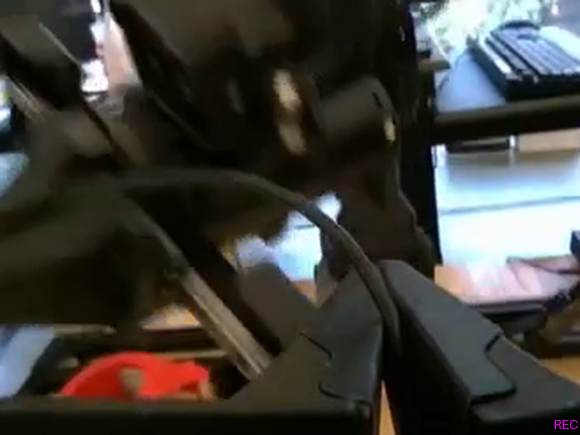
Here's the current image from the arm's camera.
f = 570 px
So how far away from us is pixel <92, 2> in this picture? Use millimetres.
3089
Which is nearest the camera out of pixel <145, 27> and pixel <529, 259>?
pixel <145, 27>
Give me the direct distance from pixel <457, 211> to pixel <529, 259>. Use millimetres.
1893
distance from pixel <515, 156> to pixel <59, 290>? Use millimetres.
3038
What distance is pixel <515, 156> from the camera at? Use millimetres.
2927
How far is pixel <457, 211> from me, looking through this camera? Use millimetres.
2500
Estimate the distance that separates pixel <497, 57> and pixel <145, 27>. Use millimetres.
926
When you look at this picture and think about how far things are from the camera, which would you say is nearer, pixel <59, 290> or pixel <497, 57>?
pixel <59, 290>
